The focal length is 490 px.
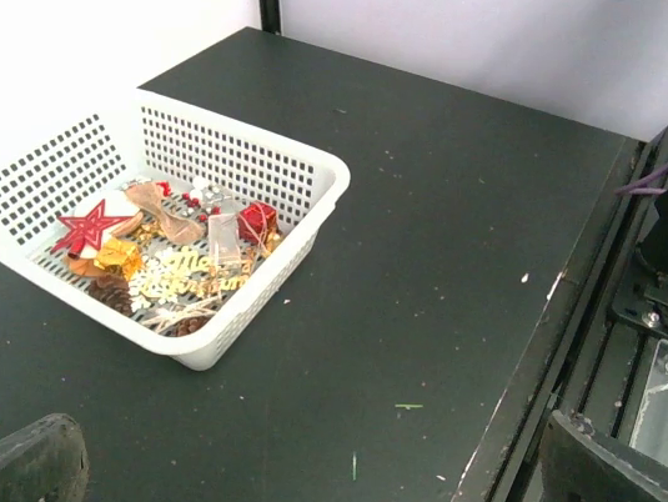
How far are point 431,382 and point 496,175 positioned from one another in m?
0.324

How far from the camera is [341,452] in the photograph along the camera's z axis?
397mm

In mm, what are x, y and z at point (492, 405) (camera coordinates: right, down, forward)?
(139, 135, 429)

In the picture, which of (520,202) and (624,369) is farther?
(520,202)

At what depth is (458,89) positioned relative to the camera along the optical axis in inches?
31.53

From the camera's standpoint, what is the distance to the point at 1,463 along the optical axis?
6.8cm

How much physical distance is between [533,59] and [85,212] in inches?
27.15

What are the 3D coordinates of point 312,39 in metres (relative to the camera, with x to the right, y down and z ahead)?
(-0.043, -0.420, 0.990)

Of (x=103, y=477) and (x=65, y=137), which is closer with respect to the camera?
(x=103, y=477)

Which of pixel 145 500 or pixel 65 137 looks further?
pixel 65 137

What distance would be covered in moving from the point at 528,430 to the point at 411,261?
0.207 meters

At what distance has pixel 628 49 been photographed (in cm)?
71.3

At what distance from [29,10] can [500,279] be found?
2.180 feet

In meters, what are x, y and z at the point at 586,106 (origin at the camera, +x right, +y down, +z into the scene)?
(0.392, -0.224, 0.785)

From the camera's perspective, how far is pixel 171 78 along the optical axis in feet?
2.699

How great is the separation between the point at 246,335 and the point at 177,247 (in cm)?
14.2

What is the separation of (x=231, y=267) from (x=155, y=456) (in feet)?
0.650

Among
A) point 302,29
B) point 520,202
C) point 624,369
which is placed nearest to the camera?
point 624,369

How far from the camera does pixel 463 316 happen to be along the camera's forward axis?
19.46 inches

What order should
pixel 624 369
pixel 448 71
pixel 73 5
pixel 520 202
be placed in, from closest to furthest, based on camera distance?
pixel 624 369 → pixel 520 202 → pixel 73 5 → pixel 448 71

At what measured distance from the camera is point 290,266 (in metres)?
0.505

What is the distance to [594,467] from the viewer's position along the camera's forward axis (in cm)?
7.7

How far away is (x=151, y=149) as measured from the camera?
2.008 ft
